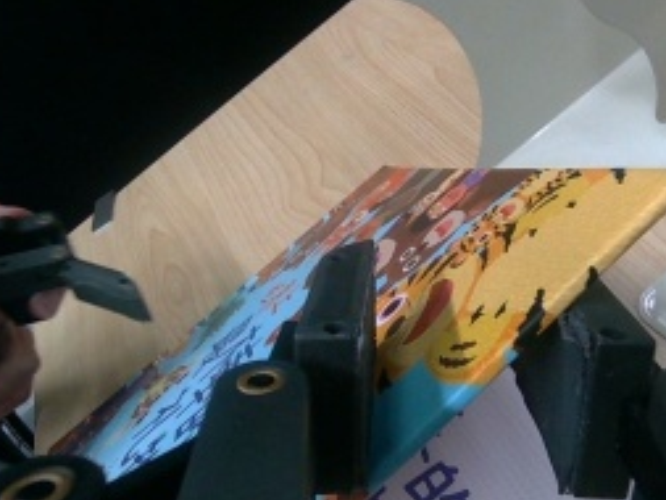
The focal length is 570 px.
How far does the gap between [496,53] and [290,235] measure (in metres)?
0.164

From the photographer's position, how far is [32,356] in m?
0.325

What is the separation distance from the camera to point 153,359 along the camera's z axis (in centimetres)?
36.3

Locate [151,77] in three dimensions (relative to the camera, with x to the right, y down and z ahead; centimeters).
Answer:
(-28.5, -27.3, 95.0)

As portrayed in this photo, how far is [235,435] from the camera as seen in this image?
0.063m

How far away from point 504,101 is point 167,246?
0.270 m

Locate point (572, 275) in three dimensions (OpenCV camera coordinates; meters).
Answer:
(0.036, 0.004, 0.082)

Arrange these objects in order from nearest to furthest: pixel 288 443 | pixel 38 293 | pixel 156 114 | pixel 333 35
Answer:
pixel 288 443 < pixel 38 293 < pixel 333 35 < pixel 156 114

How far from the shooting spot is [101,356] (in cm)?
39.6

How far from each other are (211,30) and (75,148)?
28.8 cm

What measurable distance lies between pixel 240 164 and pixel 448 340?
15.02 inches

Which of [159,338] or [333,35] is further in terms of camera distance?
[333,35]

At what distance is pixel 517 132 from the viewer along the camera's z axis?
0.966 ft

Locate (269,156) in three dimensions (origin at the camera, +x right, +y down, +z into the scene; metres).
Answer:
(-0.046, -0.070, 0.438)

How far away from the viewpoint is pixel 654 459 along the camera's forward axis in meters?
0.064

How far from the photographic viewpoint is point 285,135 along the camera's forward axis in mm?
445

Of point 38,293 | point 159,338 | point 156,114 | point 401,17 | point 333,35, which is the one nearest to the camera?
point 38,293

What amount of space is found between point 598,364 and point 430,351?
0.030m

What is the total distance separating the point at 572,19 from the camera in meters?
0.268

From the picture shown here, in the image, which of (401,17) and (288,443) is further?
(401,17)

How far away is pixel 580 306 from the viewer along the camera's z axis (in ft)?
0.260

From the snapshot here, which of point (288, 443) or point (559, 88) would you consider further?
point (559, 88)

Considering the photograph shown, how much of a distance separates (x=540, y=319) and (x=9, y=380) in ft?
1.030
